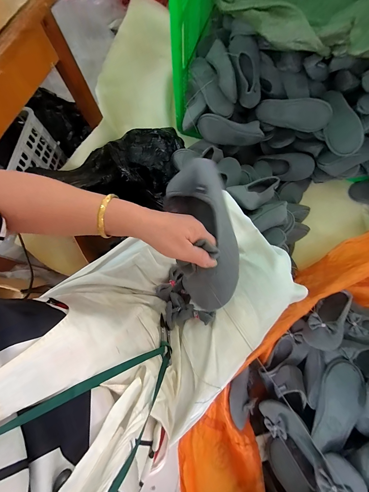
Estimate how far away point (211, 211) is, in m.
0.316
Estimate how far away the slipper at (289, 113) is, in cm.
79.9
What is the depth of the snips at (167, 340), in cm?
41.1
